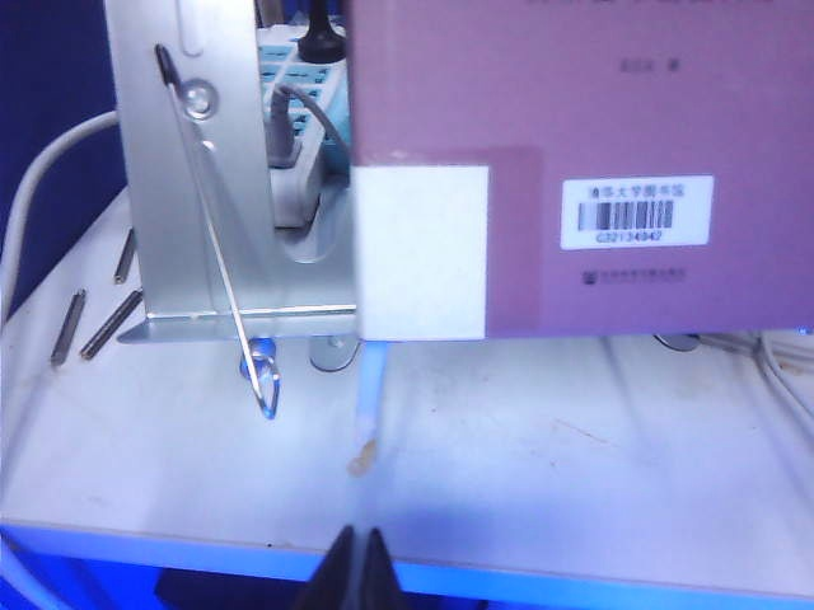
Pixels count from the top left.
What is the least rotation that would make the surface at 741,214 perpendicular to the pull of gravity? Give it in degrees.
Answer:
59 degrees.
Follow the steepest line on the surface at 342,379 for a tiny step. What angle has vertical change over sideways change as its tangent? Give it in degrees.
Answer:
0 degrees.
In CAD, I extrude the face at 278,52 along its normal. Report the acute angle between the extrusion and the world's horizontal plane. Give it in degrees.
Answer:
86 degrees.
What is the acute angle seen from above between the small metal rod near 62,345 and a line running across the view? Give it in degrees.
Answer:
80 degrees.
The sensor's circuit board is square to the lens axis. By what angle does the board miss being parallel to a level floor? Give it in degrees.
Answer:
47 degrees.
